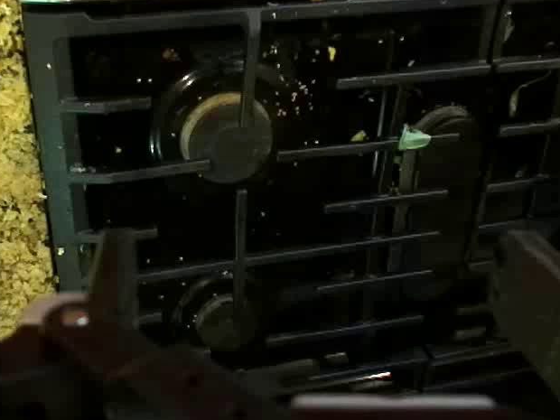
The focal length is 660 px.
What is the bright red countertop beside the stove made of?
It's not red; it's speckled yellow-tan.
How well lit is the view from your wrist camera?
It is dim, with much of the scene in dark shadow.
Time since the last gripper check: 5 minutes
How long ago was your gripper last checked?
5 minutes ago
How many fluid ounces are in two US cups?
Two US cups equal 16 US fluid ounces.
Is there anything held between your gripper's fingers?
No, nothing
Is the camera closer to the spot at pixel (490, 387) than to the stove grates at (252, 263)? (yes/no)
no
